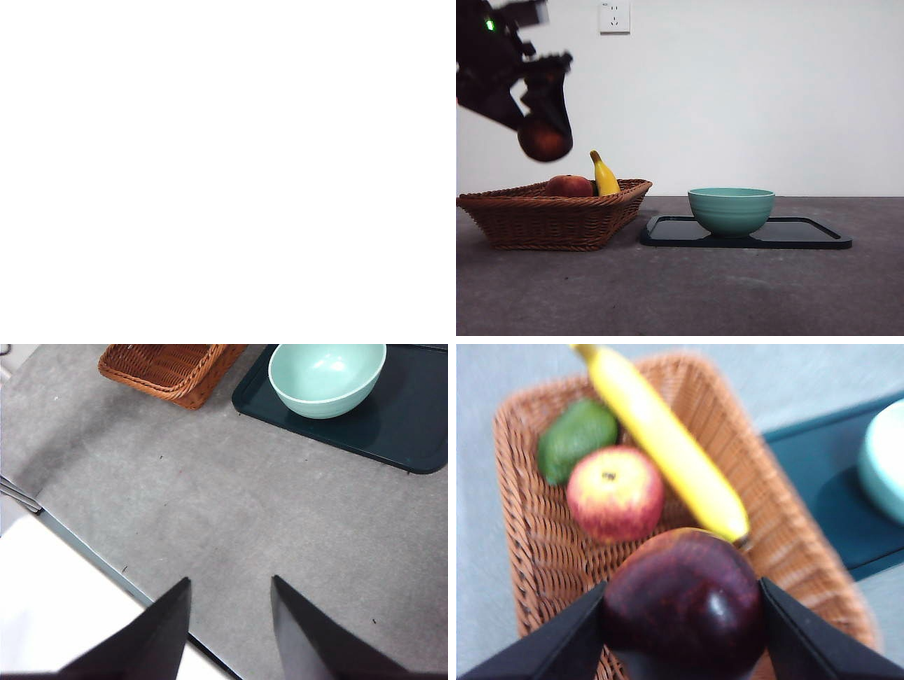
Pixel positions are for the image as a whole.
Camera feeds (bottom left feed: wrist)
Measured against the claw, the bowl located at [326, 376] lies right.
Ignoring sideways offset, the bowl located at [326, 376] is ahead of the fingertips along the tool axis by 32 cm.
To be aimed dead at the bowl located at [326, 376], I should move in my camera view up.
